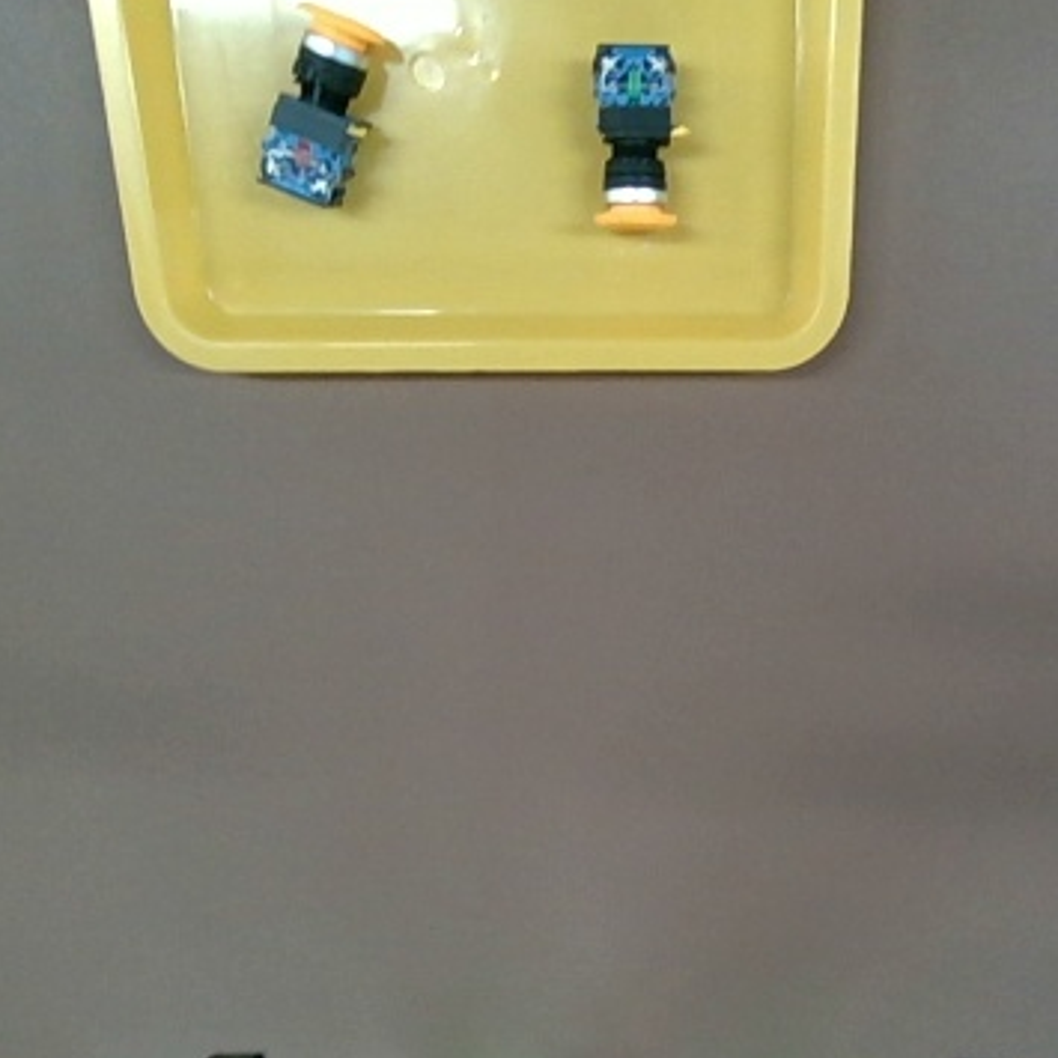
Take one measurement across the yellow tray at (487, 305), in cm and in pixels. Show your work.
Real size ~ 33.6 cm
Opposite edges: (114, 160), (856, 160)
Apparent size = 856 - 114 = 742 px
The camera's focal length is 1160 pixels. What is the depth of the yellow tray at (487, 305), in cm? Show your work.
Distance = focal length * real size / apparent size = 1160 * 33.6 / 742 = 52.5 cm
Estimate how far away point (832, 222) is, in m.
0.540
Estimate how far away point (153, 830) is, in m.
0.661
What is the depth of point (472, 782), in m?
0.657
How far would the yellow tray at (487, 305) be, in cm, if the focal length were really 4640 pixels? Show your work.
Distance = focal length * real size / apparent size = 4640 * 33.6 / 742 = 210.1 cm
